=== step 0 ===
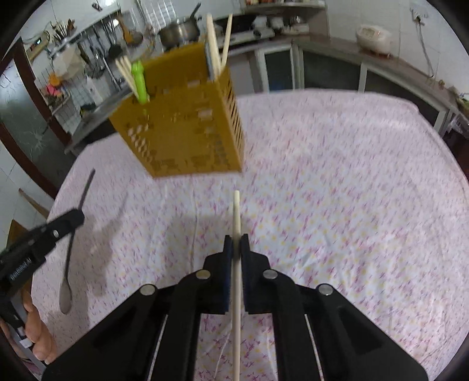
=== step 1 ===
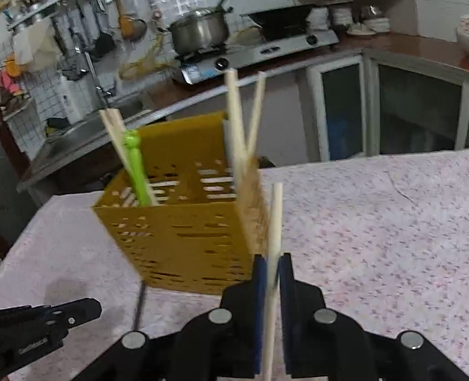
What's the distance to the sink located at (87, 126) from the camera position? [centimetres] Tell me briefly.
Estimated at 106.8 centimeters.
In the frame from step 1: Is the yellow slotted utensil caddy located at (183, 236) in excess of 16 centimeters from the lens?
yep
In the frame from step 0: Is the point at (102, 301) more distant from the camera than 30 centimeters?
nope
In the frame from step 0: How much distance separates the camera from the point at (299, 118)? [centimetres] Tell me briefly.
28.4 centimeters, roughly.
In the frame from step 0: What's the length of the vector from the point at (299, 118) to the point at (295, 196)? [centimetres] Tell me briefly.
About 16.2 centimeters, straight-line.
